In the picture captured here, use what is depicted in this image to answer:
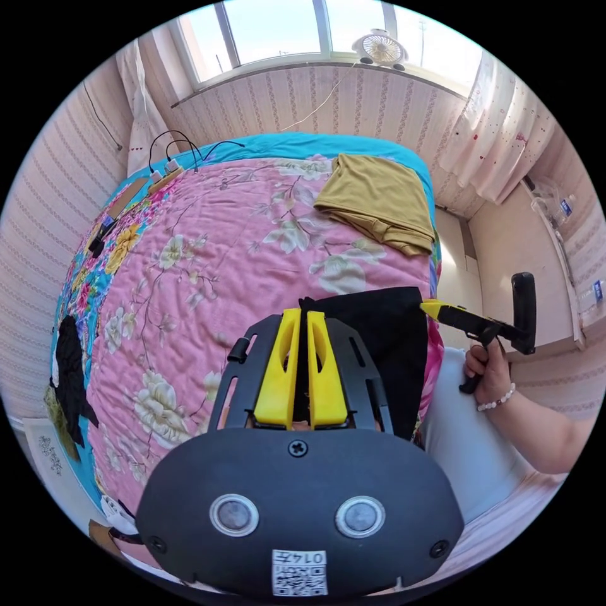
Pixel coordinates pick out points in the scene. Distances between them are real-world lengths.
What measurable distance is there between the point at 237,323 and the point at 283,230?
0.694 feet

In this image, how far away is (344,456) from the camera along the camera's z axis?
0.144ft

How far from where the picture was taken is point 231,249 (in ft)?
1.160

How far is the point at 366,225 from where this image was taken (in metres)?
0.312

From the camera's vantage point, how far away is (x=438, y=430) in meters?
0.216

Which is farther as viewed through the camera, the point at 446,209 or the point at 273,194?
the point at 446,209

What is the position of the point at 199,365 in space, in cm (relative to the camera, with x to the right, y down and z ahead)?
(-18.9, 9.9, 27.9)

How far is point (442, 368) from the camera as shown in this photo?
268mm

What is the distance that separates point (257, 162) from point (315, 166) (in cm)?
20.4

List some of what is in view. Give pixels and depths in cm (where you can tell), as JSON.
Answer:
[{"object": "bed", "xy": [189, 264], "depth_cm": 35.4}, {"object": "small white fan", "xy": [380, 47]}, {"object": "black long pants", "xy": [384, 341]}, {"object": "folded mustard-yellow garment", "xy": [379, 202], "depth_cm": 33.6}]

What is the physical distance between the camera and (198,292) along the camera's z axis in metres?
0.328

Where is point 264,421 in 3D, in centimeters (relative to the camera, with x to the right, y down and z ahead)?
(-1.6, 4.3, 6.0)

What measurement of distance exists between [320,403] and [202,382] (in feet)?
0.946

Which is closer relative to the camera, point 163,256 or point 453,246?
point 163,256

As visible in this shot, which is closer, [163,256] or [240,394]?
[240,394]

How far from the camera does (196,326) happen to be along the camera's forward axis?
1.001ft

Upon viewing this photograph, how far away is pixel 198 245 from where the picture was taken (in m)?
0.367

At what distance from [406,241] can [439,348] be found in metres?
0.217
